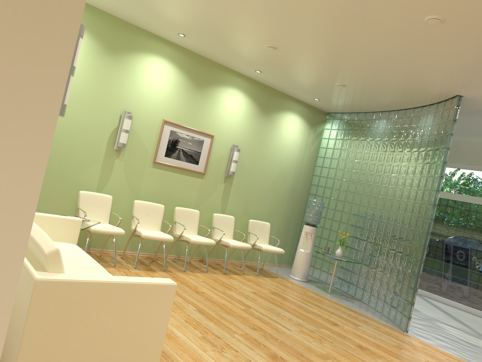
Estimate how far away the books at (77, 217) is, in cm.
492.5
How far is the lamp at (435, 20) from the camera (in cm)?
386.1
